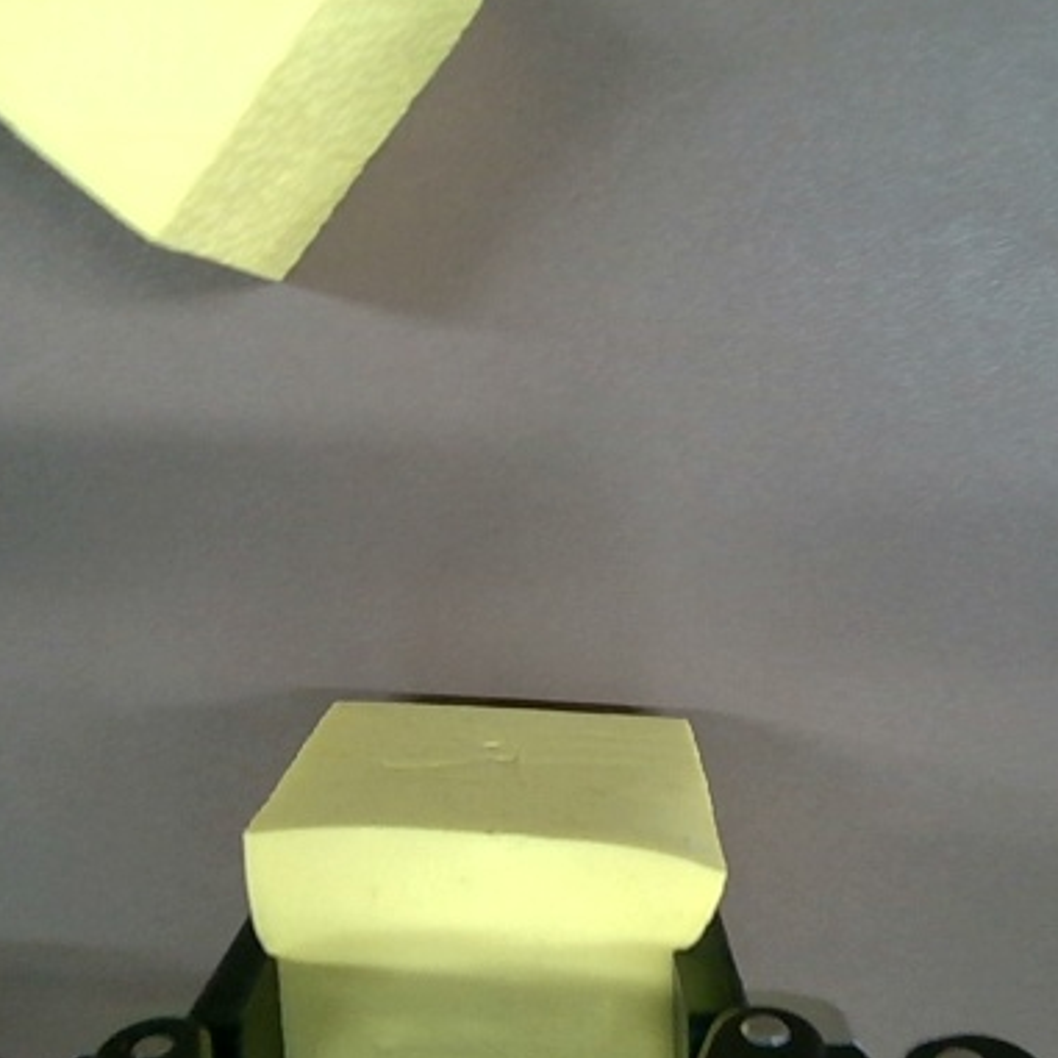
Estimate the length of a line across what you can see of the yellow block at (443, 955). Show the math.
True span ≈ 5.0 cm
Endpoints: (273, 955), (670, 955)
Apparent span = 670 - 273 = 397 px
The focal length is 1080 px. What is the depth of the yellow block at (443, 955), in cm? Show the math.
Distance = focal length × true span / apparent span = 1080 × 5.0 / 397 = 13.6 cm
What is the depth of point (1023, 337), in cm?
19.0
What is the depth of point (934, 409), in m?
0.192
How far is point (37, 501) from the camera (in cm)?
20.1
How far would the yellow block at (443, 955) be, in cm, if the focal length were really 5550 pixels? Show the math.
Distance = focal length × true span / apparent span = 5550 × 5.0 / 397 = 69.9 cm
